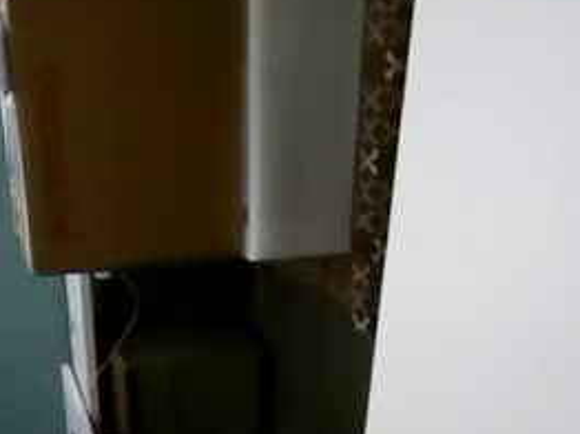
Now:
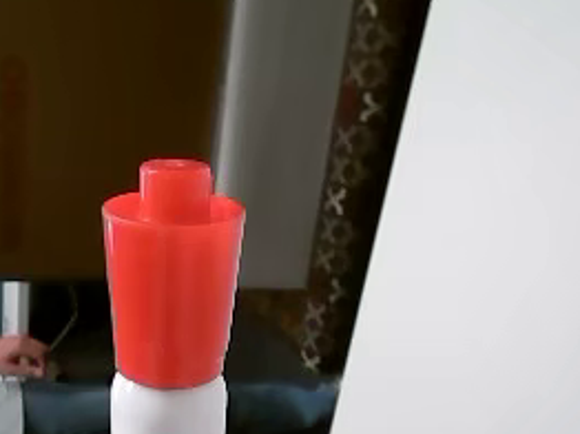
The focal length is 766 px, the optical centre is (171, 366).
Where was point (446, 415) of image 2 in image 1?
[473, 350]
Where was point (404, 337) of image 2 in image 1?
[429, 282]
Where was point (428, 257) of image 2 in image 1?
[443, 203]
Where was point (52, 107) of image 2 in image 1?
[85, 106]
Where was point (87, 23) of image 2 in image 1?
[110, 21]
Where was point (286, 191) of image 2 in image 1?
[319, 159]
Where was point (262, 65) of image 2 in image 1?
[282, 39]
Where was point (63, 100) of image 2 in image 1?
[95, 98]
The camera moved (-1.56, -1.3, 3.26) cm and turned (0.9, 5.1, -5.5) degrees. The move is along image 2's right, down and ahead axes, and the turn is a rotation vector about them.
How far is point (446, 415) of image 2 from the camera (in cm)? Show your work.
Same point in image 1: (473, 350)
Lens distortion: small
With the camera's turn undone = (473, 350) rotated by (-0.9, -5.1, 5.5) degrees = (396, 387)
Parallax in x = 396 - 446 = -50 px
Pixels from centre = 396 - 171 = 225 px
Depth = (focal length * move right - pixels from centre * move ahead) / parallax = (766 * (-1.56) - 225 * 3.26) / (-50) = (-1194.96 - 733.5) / (-50) = -1928.46 / (-50) = 38.6 cm
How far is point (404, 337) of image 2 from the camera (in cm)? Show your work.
Same point in image 1: (429, 282)
Lens distortion: small
With the camera's turn undone = (429, 282) rotated by (-0.9, -5.1, 5.5) degrees = (361, 317)
Parallax in x = 361 - 404 = -43 px
Pixels from centre = 361 - 171 = 190 px
Depth = (focal length * move right - pixels from centre * move ahead) / parallax = (766 * (-1.56) - 190 * 3.26) / (-43) = (-1194.96 - 619.4) / (-43) = -1814.36 / (-43) = 42.2 cm
